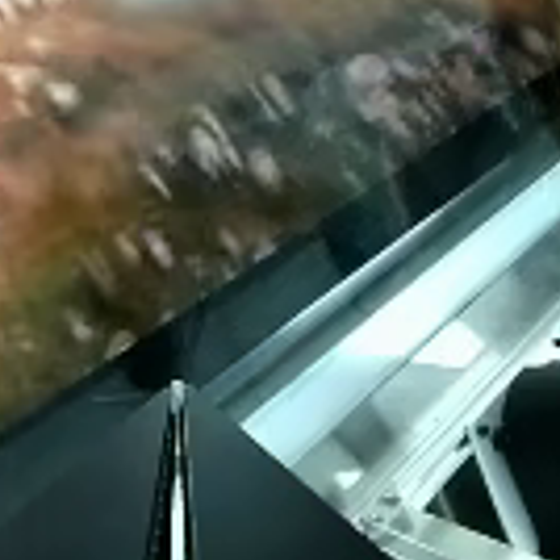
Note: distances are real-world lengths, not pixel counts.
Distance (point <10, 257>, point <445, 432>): 12.8 inches.
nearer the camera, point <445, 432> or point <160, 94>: Point <160, 94>.
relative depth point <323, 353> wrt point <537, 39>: -9.6 inches.
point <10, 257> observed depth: 18.2 inches.
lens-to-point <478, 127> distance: 30.4 inches.
